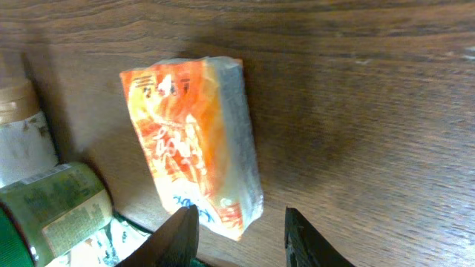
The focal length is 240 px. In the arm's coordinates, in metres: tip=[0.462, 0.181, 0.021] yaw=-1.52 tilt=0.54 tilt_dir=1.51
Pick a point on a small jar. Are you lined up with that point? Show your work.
Small jar: at (56, 205)
Where the gripper would land: (242, 211)
Gap right in the picture ≈ -0.147 m
Gap up in the picture ≈ -0.047 m (measured in the arm's xy plane; from this camera angle, the point appears above the landing spot)
Picture right, in the arm's axes = (cos(yaw), sin(yaw)) = (cos(-1.52), sin(-1.52)) = (0.051, -0.999)
Picture up, in the arm's axes = (-sin(yaw), cos(yaw)) = (0.999, 0.051)
Move = gap right × picture right + gap up × picture up = -0.147 × (0.051, -0.999) + (-0.047) × (0.999, 0.051) = (-0.054, 0.144) m
Goal = tip + move = (0.462, 0.181) + (-0.054, 0.144) = (0.408, 0.325) m
Distance to move = √((-0.054)² + 0.144²) = 0.154 m
Lined up (within 0.02 m)? 0.154 ≥ 0.02, so no
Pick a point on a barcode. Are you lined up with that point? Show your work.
Barcode: at (63, 167)
Where the gripper would land: (242, 211)
Gap right in the picture ≈ -0.171 m
Gap up in the picture ≈ -0.031 m (measured in the arm's xy plane; from this camera angle, the point appears above the landing spot)
Picture right, in the arm's axes = (cos(yaw), sin(yaw)) = (cos(-1.52), sin(-1.52)) = (0.051, -0.999)
Picture up, in the arm's axes = (-sin(yaw), cos(yaw)) = (0.999, 0.051)
Move = gap right × picture right + gap up × picture up = -0.171 × (0.051, -0.999) + (-0.031) × (0.999, 0.051) = (-0.040, 0.169) m
Goal = tip + move = (0.462, 0.181) + (-0.040, 0.169) = (0.422, 0.350) m
Distance to move = √((-0.040)² + 0.169²) = 0.174 m
Lined up (within 0.02 m)? 0.174 ≥ 0.02, so no
